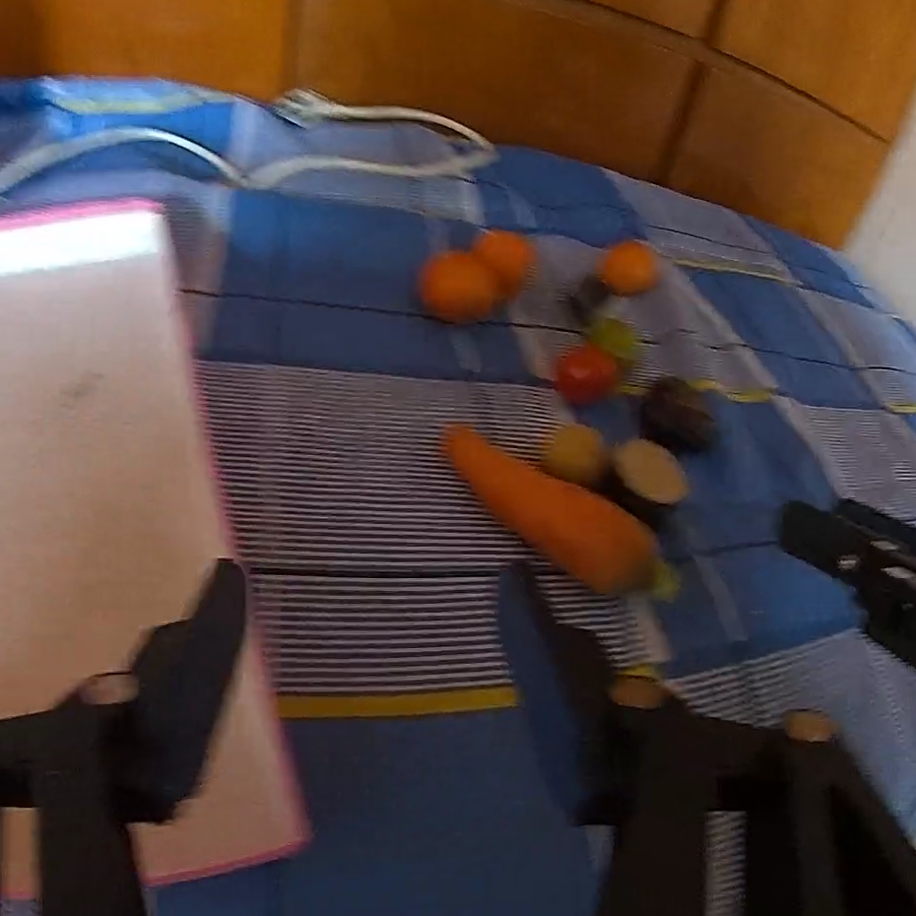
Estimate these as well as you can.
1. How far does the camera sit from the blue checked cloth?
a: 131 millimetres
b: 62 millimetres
a
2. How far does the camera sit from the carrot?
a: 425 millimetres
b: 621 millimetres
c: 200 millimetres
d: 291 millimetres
c
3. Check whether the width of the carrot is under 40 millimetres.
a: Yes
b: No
a
